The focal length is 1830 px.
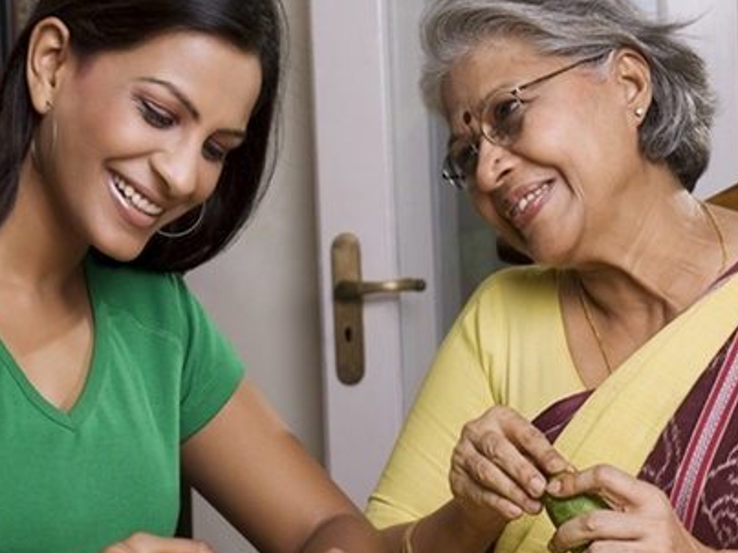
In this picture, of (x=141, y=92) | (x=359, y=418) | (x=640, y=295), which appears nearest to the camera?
(x=141, y=92)

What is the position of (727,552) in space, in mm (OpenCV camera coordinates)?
(320, 246, 1623)

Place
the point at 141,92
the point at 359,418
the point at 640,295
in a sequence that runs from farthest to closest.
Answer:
the point at 359,418
the point at 640,295
the point at 141,92

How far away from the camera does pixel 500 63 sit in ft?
6.43

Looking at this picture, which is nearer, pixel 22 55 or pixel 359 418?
pixel 22 55

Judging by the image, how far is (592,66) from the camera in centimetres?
197

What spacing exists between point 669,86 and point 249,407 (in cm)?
58

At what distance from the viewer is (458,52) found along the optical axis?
199cm

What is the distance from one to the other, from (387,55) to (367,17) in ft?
0.25

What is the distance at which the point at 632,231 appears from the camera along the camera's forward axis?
200 cm

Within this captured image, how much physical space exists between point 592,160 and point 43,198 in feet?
1.91

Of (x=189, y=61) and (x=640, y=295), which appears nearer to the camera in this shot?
(x=189, y=61)

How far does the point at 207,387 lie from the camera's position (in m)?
1.99

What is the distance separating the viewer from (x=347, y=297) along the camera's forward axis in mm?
3250

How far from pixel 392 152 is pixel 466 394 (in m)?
1.23

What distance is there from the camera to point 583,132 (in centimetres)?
195

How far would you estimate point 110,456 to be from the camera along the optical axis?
1790 mm

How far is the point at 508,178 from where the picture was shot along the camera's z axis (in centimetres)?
196

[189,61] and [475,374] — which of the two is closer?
[189,61]

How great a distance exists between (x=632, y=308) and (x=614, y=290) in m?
0.03

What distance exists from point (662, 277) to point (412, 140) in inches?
51.3

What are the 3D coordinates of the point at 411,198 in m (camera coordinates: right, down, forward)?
(0.08, -0.14, 3.28)

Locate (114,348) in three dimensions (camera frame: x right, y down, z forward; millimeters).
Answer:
(-261, 74, 1869)
